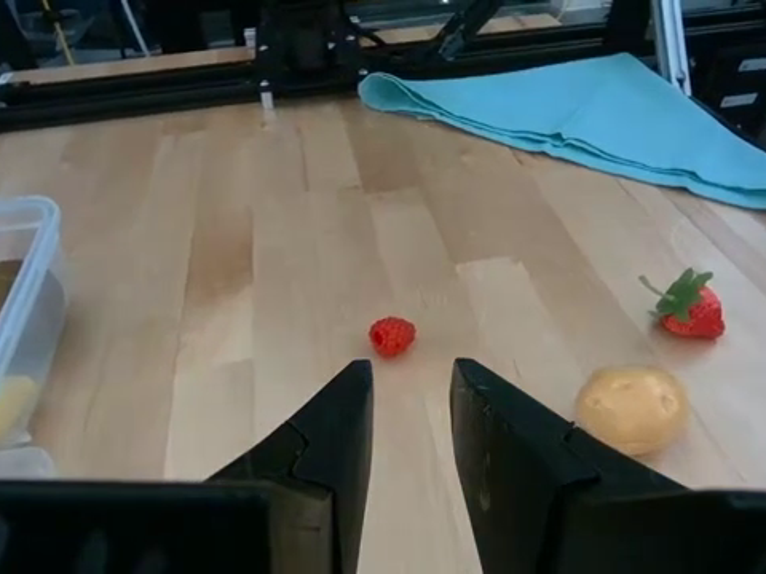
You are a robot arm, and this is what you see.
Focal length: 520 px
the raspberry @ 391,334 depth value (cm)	30
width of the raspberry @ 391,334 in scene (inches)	1
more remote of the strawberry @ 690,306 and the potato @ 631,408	strawberry
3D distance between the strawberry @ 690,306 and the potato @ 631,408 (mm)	93
